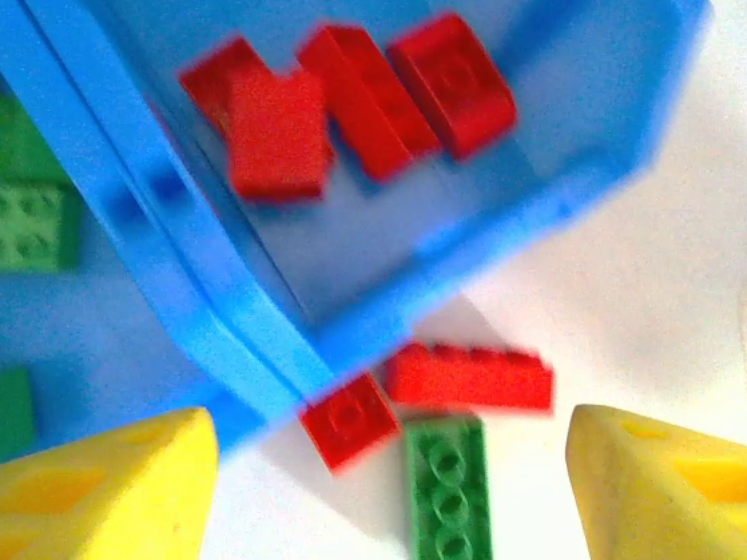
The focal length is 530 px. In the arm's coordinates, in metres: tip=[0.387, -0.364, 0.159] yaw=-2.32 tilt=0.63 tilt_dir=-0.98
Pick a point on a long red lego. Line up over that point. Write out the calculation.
Long red lego: at (468, 376)
Going straight down, the gripper lands at: (352, 384)
Offset right in the picture ≈ 0.047 m
Offset up in the picture ≈ 0.000 m
Picture right, in the arm's axes = (cos(yaw), sin(yaw)) = (cos(-2.32), sin(-2.32)) = (-0.681, -0.732)
Picture up, in the arm's axes = (-sin(yaw), cos(yaw)) = (0.732, -0.681)
Move = offset right · picture right + offset up · picture up = 0.047 · (-0.681, -0.732) + 0.000 · (0.732, -0.681) = (-0.032, -0.034) m
Target = tip + move = (0.387, -0.364) + (-0.032, -0.034) = (0.355, -0.398) m
Distance to move = √((-0.032)² + (-0.034)²) = 0.047 m
Lined up before moving (within 0.02 m)? 0.047 ≥ 0.02, so no
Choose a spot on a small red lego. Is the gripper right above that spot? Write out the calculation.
Small red lego: at (345, 421)
Going straight down, the gripper lands at: (352, 384)
Offset right in the picture ≈ 0.000 m
Offset up in the picture ≈ -0.018 m
Picture right, in the arm's axes = (cos(yaw), sin(yaw)) = (cos(-2.32), sin(-2.32)) = (-0.681, -0.732)
Picture up, in the arm's axes = (-sin(yaw), cos(yaw)) = (0.732, -0.681)
Move = offset right · picture right + offset up · picture up = 0.000 · (-0.681, -0.732) + (-0.018) · (0.732, -0.681) = (-0.013, 0.012) m
Target = tip + move = (0.387, -0.364) + (-0.013, 0.012) = (0.374, -0.352) m
Distance to move = √((-0.013)² + 0.012²) = 0.018 m
Lined up (within 0.02 m)? 0.018 < 0.02, so yes
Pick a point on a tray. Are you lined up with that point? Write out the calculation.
Tray: at (543, 218)
Going straight down, the gripper lands at: (352, 384)
Offset right in the picture ≈ 0.069 m
Offset up in the picture ≈ 0.056 m
Picture right, in the arm's axes = (cos(yaw), sin(yaw)) = (cos(-2.32), sin(-2.32)) = (-0.681, -0.732)
Picture up, in the arm's axes = (-sin(yaw), cos(yaw)) = (0.732, -0.681)
Move = offset right · picture right + offset up · picture up = 0.069 · (-0.681, -0.732) + 0.056 · (0.732, -0.681) = (-0.006, -0.089) m
Target = tip + move = (0.387, -0.364) + (-0.006, -0.089) = (0.381, -0.453) m
Distance to move = √((-0.006)² + (-0.089)²) = 0.089 m
Lined up (within 0.02 m)? 0.089 ≥ 0.02, so no
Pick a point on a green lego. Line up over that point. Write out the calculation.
Green lego: at (446, 493)
Going straight down, the gripper lands at: (352, 384)
Offset right in the picture ≈ 0.039 m
Offset up in the picture ≈ -0.047 m
Picture right, in the arm's axes = (cos(yaw), sin(yaw)) = (cos(-2.32), sin(-2.32)) = (-0.681, -0.732)
Picture up, in the arm's axes = (-sin(yaw), cos(yaw)) = (0.732, -0.681)
Move = offset right · picture right + offset up · picture up = 0.039 · (-0.681, -0.732) + (-0.047) · (0.732, -0.681) = (-0.061, 0.003) m
Target = tip + move = (0.387, -0.364) + (-0.061, 0.003) = (0.326, -0.361) m
Distance to move = √((-0.061)² + 0.003²) = 0.061 m
Lined up before moving (within 0.02 m)? 0.061 ≥ 0.02, so no
